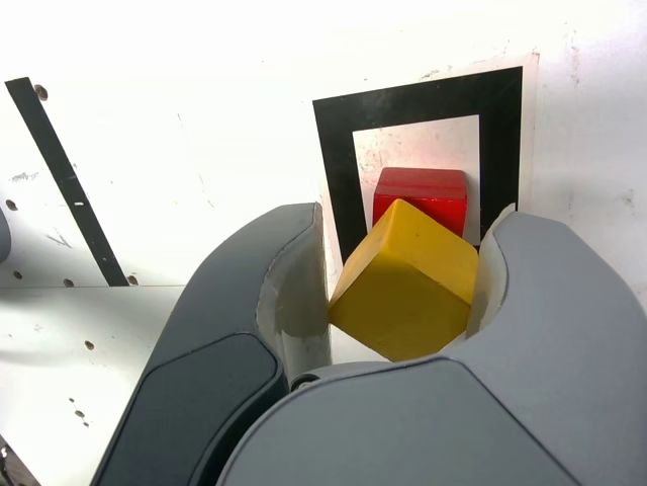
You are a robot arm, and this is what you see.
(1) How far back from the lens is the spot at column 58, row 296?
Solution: roughly 32.6 centimeters
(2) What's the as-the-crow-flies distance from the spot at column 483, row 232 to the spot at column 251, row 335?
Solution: roughly 17.3 centimeters
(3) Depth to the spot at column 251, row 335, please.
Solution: roughly 7.4 centimeters
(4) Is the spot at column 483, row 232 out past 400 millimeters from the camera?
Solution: no
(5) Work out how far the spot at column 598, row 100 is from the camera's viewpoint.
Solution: roughly 17.2 centimeters
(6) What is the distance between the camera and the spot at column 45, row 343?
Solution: roughly 36.3 centimeters
